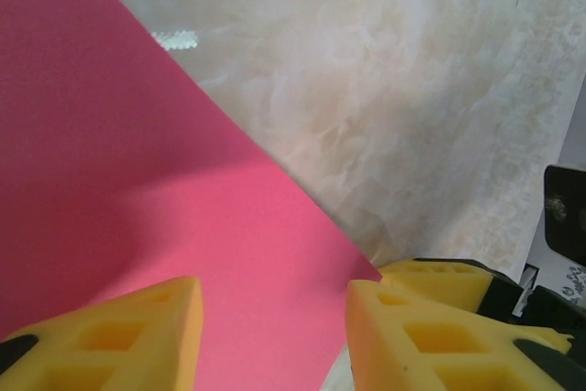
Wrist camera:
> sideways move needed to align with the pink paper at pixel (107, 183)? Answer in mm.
Left: 39 mm
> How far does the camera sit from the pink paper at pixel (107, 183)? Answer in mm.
92 mm
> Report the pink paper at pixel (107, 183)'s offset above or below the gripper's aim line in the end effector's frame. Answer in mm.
Up: 25 mm
